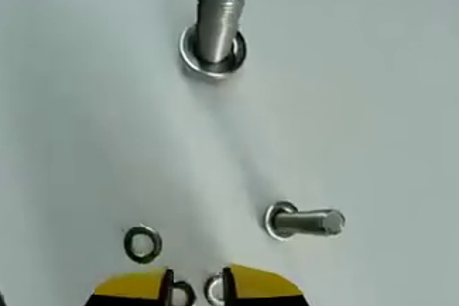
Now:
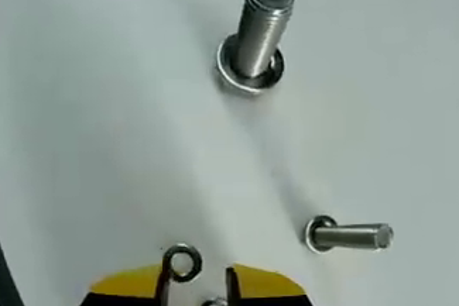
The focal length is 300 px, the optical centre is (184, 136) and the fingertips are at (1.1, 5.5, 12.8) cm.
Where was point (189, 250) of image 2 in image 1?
[149, 231]
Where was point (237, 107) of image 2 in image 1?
[202, 93]
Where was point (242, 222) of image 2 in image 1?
[204, 206]
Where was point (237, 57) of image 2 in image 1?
[200, 43]
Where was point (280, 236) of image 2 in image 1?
[243, 222]
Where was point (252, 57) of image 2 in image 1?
[212, 42]
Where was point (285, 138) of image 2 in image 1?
[249, 124]
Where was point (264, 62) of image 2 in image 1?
[226, 48]
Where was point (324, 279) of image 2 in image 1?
[287, 267]
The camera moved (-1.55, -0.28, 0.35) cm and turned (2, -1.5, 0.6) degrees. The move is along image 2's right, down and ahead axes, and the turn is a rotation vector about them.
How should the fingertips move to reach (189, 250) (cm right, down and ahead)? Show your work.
Same point in image 1: (149, 231)
Lens distortion: too large to triangulate
Depth ≈ 13.9 cm
Right of the camera ≈ 0.2 cm
Down from the camera ≈ 5.6 cm
Offset = (right, down, depth) - fingertips = (0.2, 5.6, 13.9) - (1.1, 5.5, 12.8) = (-0.9, 0.1, 1.1) cm
Would closing now pinch that exact spot? maybe
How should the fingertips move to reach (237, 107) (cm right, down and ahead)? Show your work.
Same point in image 1: (202, 93)
Lens distortion: small
Corrected for the turn = (202, 93) rotated by (-2, 1.5, -0.6) degrees = (209, 103)
Parallax in x = 209 - 237 = -28 px
Pixels from centre = 209 - 184 = 25 px
Depth = (focal length * move right - pixels from centre * move ahead) / parallax = (300 * (-1.55) - 25 * 0.35) / (-28) = (-465 - 8.75) / (-28) = -473.75 / (-28) = 16.9 cm
Right of the camera = (x - centre x) * depth / focal length = (237 - 184) * 16.9 / 300 = 3.0 cm
Down from the camera = (y - centre y) * depth / focal length = (107 - 136) * 16.9 / 300 = -1.6 cm
Offset = (right, down, depth) - fingertips = (3.0, -1.6, 16.9) - (1.1, 5.5, 12.8) = (1.9, -7.1, 4.1) cm
Would closing now pinch that exact spot? no
